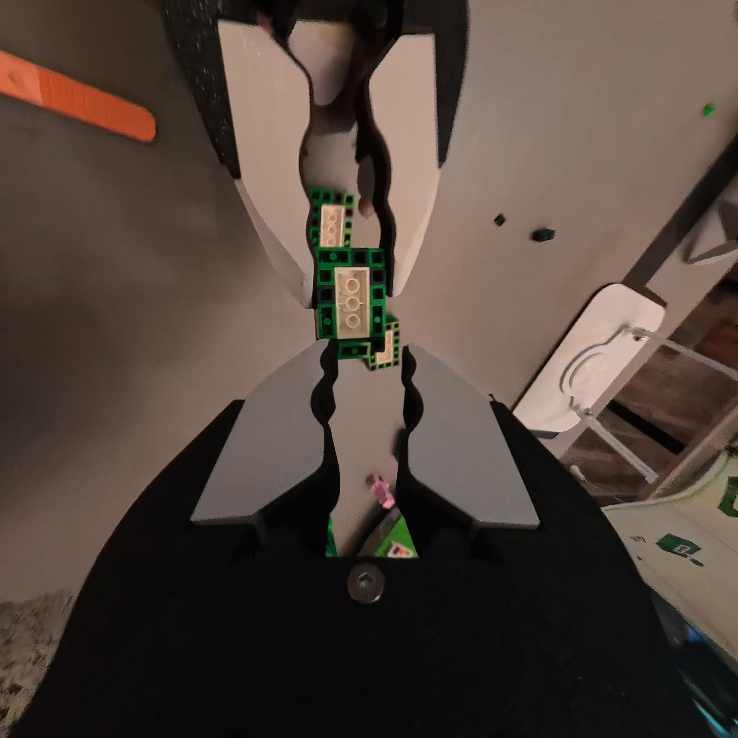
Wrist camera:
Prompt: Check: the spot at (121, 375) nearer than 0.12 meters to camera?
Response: no

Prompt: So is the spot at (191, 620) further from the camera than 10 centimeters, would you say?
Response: no

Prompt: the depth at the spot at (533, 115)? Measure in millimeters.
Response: 242 millimeters

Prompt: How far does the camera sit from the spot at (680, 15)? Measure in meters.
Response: 0.237 meters

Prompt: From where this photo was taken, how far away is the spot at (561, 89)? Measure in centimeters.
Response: 23.9 centimeters

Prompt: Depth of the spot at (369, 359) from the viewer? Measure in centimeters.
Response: 29.5 centimeters

